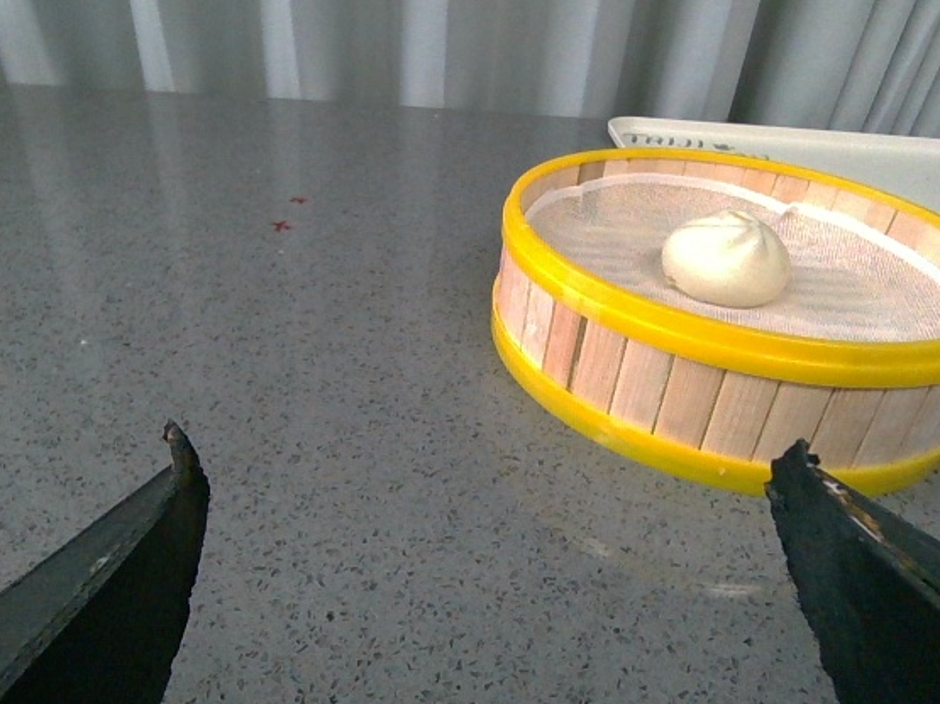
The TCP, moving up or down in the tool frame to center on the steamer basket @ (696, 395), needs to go 70 mm down.
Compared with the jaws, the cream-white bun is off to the right.
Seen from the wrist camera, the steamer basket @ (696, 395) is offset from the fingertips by 90 mm to the right.
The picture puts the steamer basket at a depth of 242 mm.
